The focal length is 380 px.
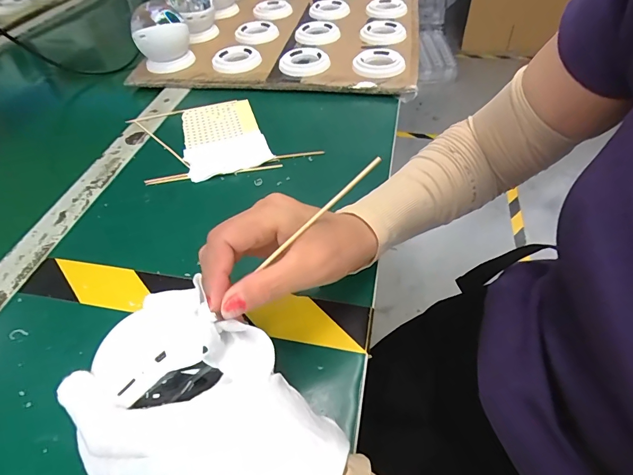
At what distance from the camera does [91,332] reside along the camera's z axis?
0.293 m

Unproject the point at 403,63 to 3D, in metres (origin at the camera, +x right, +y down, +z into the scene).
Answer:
(0.121, -0.243, 0.526)

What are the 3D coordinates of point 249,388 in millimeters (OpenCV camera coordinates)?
(-36, 80, 200)

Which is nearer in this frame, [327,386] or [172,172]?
[327,386]

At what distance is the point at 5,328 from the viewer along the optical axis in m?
0.298

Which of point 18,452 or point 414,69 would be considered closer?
point 18,452

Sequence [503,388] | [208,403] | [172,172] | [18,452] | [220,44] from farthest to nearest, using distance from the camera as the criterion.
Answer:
[220,44]
[172,172]
[503,388]
[18,452]
[208,403]

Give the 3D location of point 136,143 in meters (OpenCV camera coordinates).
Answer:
(-0.226, -0.118, 0.473)

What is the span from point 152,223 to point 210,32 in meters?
0.469

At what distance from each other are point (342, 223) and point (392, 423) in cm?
28.4

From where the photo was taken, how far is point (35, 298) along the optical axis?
31.8 centimetres

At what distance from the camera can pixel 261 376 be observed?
0.206 metres

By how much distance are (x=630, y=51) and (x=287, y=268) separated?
22.5 cm

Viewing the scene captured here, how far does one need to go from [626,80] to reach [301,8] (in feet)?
2.156

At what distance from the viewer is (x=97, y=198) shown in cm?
40.3

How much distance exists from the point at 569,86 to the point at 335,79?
1.063 feet

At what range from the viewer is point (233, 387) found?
19.9 cm

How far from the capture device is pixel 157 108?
20.89 inches

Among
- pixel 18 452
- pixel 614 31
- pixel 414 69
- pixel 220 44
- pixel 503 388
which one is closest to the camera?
pixel 614 31

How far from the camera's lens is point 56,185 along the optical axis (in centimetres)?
107.1

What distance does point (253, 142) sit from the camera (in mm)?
441

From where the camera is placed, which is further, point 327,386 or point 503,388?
point 503,388

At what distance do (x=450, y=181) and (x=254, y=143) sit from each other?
227 millimetres
